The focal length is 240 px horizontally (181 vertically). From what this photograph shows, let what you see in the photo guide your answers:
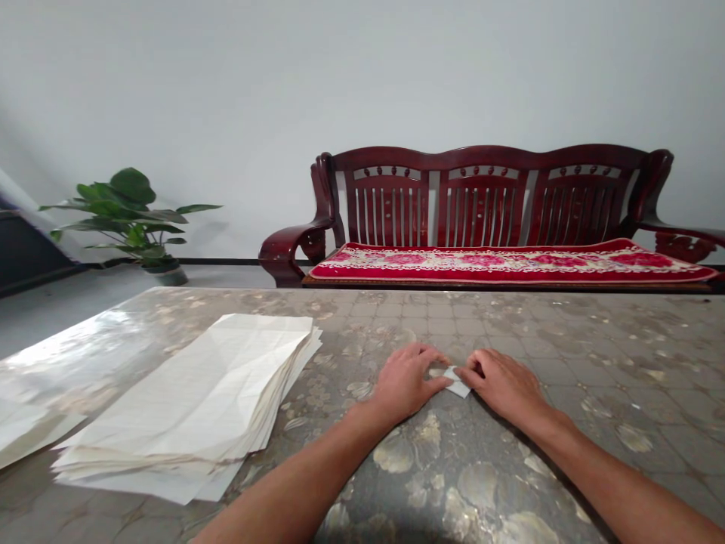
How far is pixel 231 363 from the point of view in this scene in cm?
43.5

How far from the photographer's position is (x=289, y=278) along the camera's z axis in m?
1.028

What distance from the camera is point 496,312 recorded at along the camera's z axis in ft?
1.580

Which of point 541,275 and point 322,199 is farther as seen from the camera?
point 322,199

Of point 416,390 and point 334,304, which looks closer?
point 416,390

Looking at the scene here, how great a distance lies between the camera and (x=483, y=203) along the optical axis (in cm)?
115.5

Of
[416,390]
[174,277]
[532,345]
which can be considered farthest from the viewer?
[174,277]

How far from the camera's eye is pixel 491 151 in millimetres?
1022

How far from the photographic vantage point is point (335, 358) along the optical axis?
434 mm

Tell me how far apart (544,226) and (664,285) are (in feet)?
2.006

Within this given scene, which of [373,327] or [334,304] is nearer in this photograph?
[373,327]

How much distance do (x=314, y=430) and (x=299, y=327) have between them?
20.4 cm

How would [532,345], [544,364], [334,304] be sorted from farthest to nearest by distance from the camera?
[334,304] → [532,345] → [544,364]

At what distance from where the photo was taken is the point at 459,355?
1.261 feet

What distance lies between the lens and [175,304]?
70.8 centimetres

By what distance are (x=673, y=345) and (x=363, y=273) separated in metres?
0.862

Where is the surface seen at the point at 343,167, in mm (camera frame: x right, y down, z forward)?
(-90, -725, 1276)

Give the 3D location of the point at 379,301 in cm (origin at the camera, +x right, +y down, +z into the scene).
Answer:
(4.3, 9.3, 57.9)

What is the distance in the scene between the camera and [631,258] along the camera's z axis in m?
0.884

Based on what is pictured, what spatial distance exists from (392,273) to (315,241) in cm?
48.6

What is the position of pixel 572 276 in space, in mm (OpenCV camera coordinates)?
(795, 26, 761)

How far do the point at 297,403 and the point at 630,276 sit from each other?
117.7 cm

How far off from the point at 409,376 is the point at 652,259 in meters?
1.369
